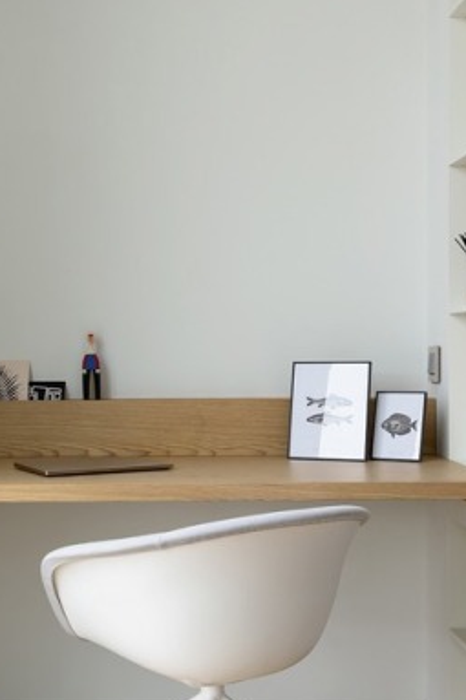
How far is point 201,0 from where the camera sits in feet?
9.93

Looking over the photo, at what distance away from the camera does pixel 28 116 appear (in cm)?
300

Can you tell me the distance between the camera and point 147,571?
1910 mm

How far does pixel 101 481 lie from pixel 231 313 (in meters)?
0.85

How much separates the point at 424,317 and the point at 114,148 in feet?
2.98

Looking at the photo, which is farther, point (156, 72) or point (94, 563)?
point (156, 72)

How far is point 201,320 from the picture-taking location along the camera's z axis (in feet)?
9.91

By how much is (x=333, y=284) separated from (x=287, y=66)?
1.88 feet

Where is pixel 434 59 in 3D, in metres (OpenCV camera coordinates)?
(0.51, -0.73, 3.00)

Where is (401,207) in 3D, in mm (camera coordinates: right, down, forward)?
(432, -367, 3057)

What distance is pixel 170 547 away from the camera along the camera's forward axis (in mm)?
1861

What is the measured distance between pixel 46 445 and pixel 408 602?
1.01 m

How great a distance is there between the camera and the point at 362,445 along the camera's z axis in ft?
9.22

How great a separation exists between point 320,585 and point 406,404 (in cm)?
91

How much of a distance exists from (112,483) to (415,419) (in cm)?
87

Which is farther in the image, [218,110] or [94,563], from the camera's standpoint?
[218,110]

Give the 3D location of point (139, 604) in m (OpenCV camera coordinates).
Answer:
(-0.15, 0.42, 1.94)

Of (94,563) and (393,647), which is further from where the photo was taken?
(393,647)

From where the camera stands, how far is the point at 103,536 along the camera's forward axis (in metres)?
3.04

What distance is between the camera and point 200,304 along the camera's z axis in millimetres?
3019

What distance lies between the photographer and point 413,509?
3.07 meters
